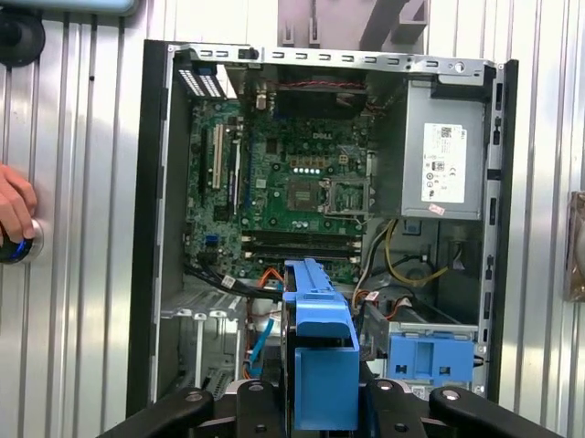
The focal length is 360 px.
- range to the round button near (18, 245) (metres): 0.486
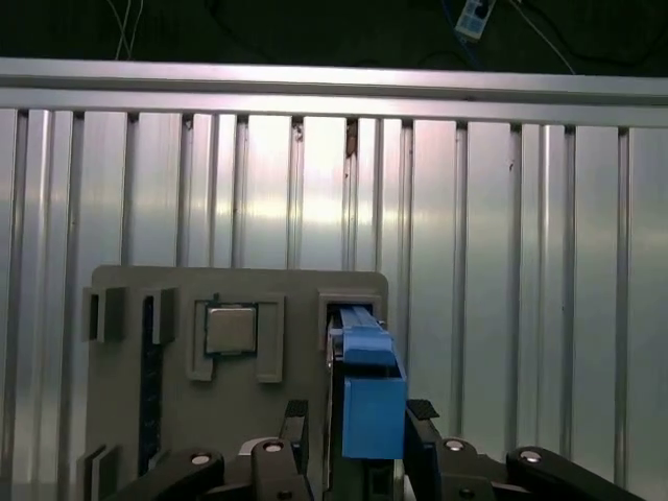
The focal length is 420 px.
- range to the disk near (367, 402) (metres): 0.136
